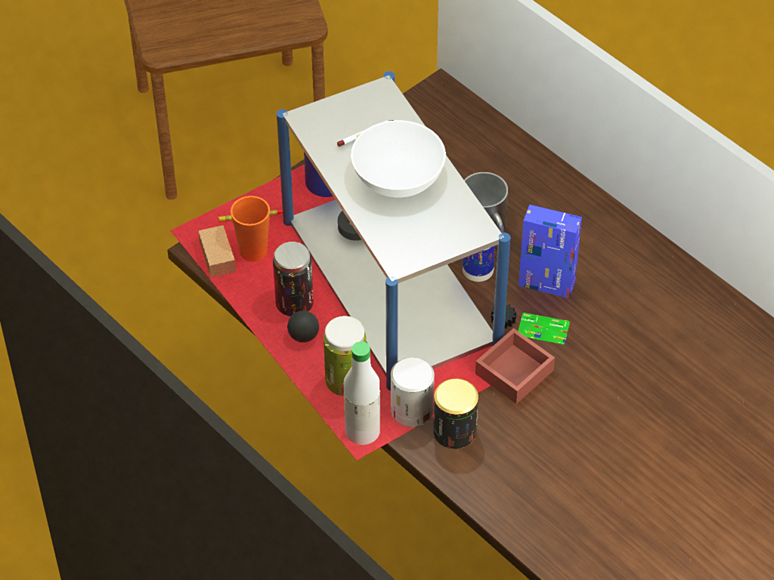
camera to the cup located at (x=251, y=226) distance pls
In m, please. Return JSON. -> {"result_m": 3.75}
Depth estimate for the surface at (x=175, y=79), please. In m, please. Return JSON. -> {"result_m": 5.38}
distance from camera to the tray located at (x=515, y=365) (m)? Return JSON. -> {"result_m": 3.68}
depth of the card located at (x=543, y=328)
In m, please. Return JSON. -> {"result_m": 3.74}
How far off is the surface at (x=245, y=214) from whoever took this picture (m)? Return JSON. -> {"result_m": 3.81}
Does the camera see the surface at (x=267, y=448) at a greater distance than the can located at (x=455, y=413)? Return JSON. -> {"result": true}
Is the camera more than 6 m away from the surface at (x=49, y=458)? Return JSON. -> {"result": false}
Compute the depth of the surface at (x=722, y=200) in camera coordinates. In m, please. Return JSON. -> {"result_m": 3.68}
